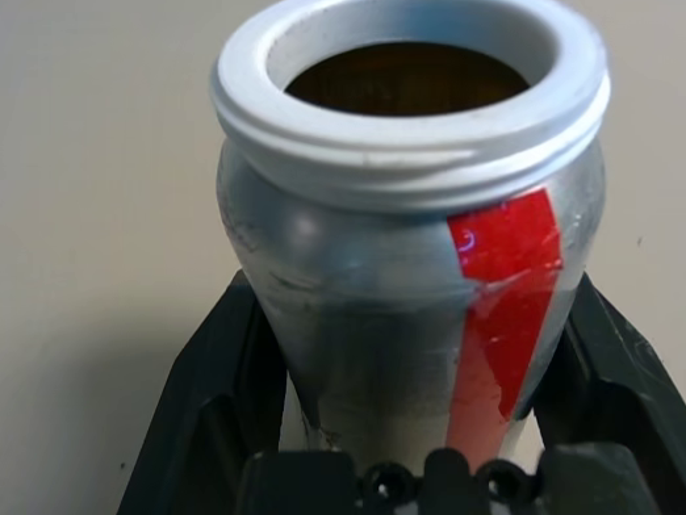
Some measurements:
**Question:** distance from camera to the bottle at (417, 229)? Reply in plain English.
**Answer:** Somewhere near 5.9 centimetres.

**Question:** Find how much deeper the spot at (411, 95) is than the spot at (327, 463) in this image. Reply in plain English.
**Answer:** Depth difference is 2.4 centimetres.

**Question:** What's the distance between the spot at (610, 397) and the bottle at (417, 229)? Reply in plain English.
**Answer:** Around 4.2 centimetres.

**Question:** Quick sanity check: the spot at (565, 185) more than 3.3 centimetres out from the camera? Reply YES or NO.
**Answer:** YES.

**Question:** I need to know: is the spot at (542, 255) over 3 centimetres from the camera? Reply YES or NO.
**Answer:** YES.

**Question:** quick q: the spot at (498, 468) under 10 centimetres from the cam? Reply YES or NO.
**Answer:** YES.

**Question:** Estimate the distance between the camera and the spot at (316, 364). Reply in plain English.
**Answer:** Maybe 7.8 centimetres.

**Question:** Kindly provide the distance between the spot at (498, 468) and the spot at (316, 364). Reply in plain English.
**Answer:** 3.0 centimetres or so.

